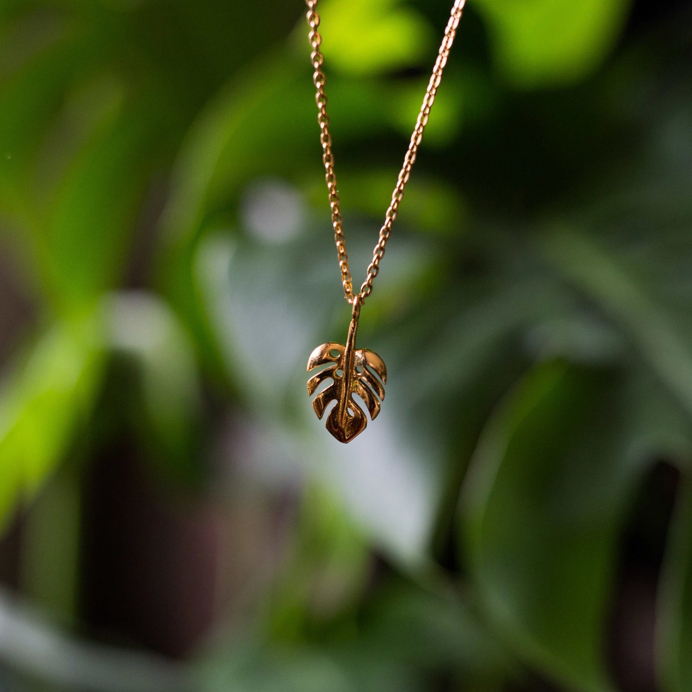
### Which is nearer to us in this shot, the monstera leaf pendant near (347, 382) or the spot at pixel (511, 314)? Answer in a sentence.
Between the spot at pixel (511, 314) and the monstera leaf pendant near (347, 382), the nearer to the camera turns out to be the monstera leaf pendant near (347, 382).

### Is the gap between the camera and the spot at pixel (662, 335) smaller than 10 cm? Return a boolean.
False

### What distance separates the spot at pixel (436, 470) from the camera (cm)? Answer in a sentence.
Seen from the camera, the spot at pixel (436, 470) lies at a depth of 20.3 cm.

